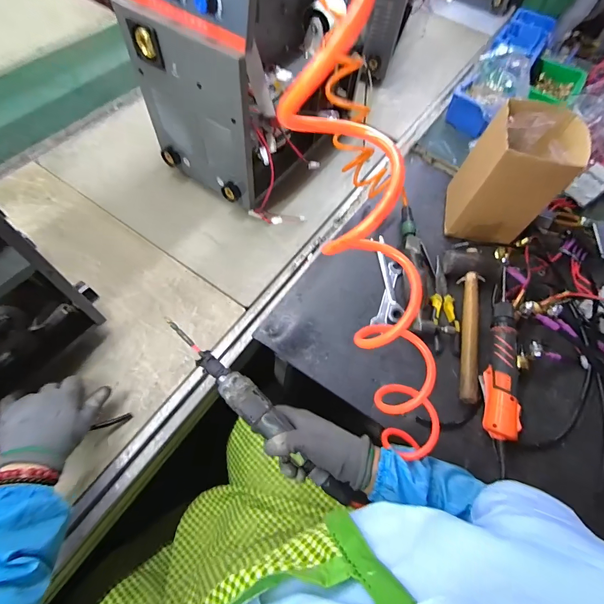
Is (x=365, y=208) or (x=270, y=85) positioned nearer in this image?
(x=270, y=85)

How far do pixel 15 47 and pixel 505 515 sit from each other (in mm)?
1777

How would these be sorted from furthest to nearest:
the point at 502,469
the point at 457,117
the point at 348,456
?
1. the point at 457,117
2. the point at 502,469
3. the point at 348,456

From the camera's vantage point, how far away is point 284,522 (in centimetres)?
53.5

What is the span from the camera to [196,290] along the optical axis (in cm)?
62.8

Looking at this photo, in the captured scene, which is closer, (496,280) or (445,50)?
(496,280)

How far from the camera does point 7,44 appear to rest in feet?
3.72

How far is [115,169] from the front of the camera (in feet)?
2.49

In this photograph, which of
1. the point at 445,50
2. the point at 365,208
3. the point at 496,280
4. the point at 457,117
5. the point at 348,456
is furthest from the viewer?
the point at 445,50

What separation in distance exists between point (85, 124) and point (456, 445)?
3.481 ft

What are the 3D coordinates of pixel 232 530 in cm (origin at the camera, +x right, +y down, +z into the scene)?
(-11.6, 38.3, 56.2)

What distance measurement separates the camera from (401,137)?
0.90 meters

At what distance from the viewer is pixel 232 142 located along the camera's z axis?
57.9cm

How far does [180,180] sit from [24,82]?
0.58 metres

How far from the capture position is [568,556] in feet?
0.66

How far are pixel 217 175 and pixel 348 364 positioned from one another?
450mm

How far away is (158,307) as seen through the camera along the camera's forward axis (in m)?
0.61

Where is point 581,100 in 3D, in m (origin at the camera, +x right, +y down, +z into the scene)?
(0.730, -0.525, 0.876)

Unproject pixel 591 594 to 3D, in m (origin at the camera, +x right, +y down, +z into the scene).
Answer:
(0.151, 0.153, 0.175)

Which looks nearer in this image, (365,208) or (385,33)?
(365,208)

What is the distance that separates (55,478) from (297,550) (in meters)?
0.30

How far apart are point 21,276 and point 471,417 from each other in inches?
26.14

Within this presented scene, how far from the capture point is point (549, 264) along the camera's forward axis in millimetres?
679
